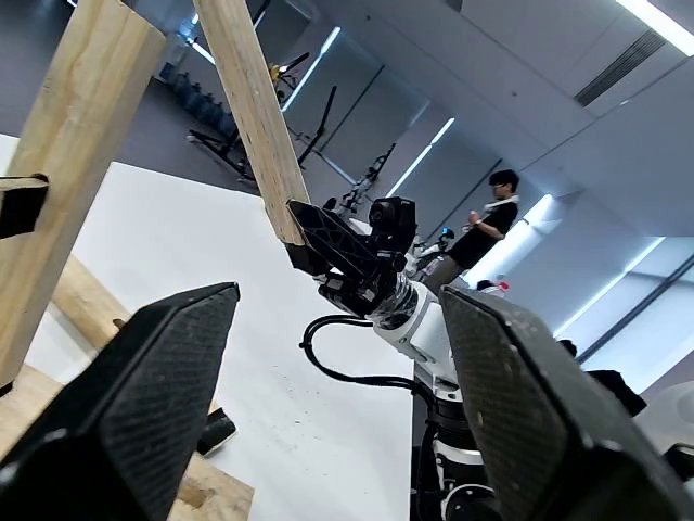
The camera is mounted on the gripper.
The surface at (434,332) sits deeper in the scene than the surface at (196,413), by 0.211 metres.
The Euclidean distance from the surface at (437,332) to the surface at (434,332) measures 0.003 metres.
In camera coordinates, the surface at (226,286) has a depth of 0.094 metres.
